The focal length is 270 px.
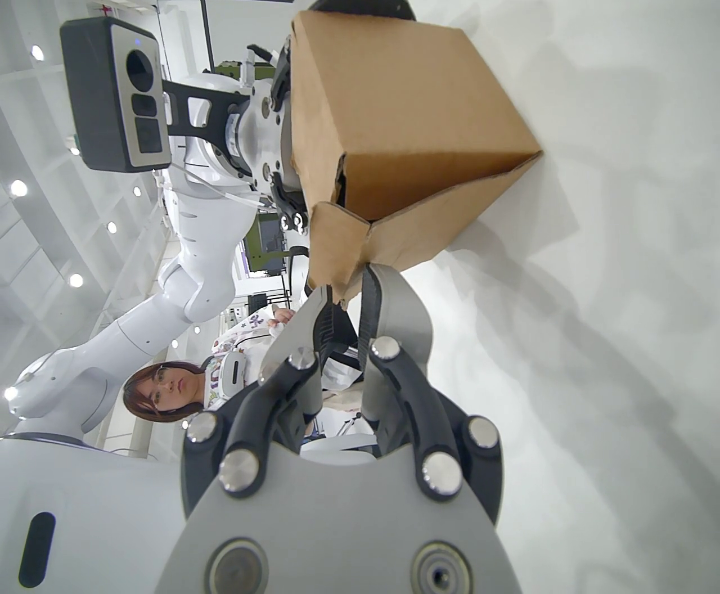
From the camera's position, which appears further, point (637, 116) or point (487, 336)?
point (487, 336)

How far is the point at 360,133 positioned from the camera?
0.09m

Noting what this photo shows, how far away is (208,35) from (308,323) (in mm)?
1610

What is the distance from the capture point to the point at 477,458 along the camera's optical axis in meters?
0.06

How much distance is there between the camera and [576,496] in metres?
0.11

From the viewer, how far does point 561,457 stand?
11.3 centimetres

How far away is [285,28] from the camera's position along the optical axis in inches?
42.74

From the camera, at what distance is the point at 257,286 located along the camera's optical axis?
5059mm

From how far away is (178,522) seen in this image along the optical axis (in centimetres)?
30.9

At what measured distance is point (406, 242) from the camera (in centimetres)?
12.0

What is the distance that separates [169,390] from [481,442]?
1.02m

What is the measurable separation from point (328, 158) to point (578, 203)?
0.300 feet

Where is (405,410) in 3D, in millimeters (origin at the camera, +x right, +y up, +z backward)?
(13, -35, -71)

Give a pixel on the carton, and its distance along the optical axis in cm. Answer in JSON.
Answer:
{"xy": [405, 112], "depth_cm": 9.2}

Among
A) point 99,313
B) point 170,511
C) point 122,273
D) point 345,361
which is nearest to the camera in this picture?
point 170,511

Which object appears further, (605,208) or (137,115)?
(137,115)

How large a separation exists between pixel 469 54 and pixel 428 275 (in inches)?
5.11

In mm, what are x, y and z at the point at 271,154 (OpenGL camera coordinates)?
(-53, 80, -167)
